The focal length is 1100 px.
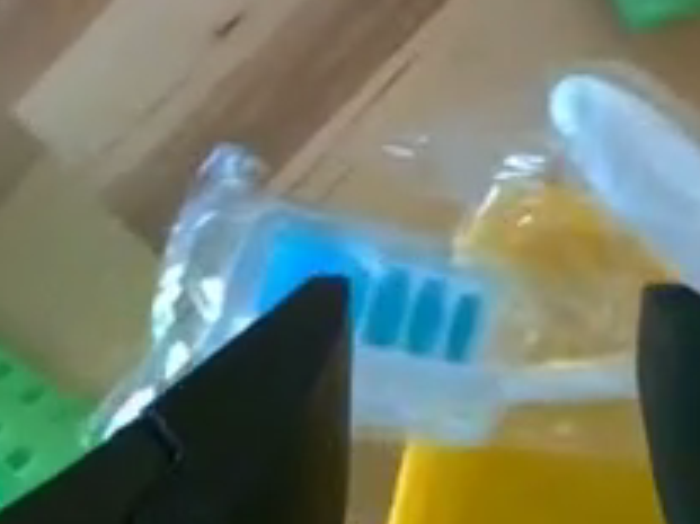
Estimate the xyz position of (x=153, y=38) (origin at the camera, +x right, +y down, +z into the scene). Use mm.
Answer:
(-36, -42, 202)

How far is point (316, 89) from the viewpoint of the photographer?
0.665 feet

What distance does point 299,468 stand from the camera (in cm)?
7.8

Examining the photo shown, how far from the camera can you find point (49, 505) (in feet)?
0.210

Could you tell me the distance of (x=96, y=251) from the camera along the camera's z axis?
21.2cm

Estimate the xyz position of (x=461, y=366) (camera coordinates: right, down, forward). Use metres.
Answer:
(0.013, 0.012, 0.128)

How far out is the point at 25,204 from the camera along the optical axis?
210 millimetres

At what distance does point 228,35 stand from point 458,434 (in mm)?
100

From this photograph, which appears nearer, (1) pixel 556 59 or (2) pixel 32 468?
(2) pixel 32 468

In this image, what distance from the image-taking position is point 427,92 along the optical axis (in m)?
0.202

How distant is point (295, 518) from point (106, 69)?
0.143 m

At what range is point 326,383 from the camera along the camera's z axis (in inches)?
3.45

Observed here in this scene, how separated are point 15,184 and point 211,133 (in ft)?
0.128

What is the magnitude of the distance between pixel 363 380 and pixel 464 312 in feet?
0.046

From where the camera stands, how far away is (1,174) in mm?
209
